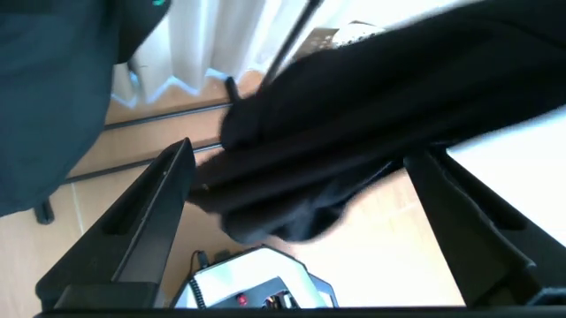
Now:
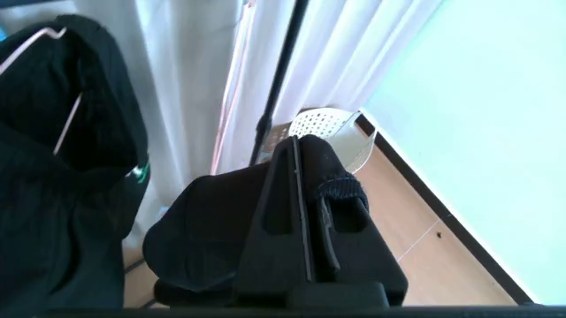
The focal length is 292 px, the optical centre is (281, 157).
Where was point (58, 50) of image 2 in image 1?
out of view
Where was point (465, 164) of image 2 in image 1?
[502, 144]
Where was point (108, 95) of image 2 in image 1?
out of view
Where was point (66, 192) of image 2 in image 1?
out of view
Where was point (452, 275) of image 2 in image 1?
[435, 246]
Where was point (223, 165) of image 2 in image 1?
[249, 50]
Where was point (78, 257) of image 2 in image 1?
out of view
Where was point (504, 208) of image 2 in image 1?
[521, 200]
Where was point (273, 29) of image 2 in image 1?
out of view
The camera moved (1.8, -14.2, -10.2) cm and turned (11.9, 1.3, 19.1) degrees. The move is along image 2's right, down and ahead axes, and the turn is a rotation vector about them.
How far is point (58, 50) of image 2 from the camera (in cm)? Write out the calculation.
Match in image 1: out of view, so can't triangulate
Depth ≈ 38.8 cm
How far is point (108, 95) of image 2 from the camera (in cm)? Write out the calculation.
Match in image 1: out of view, so can't triangulate
Depth ≈ 41.6 cm
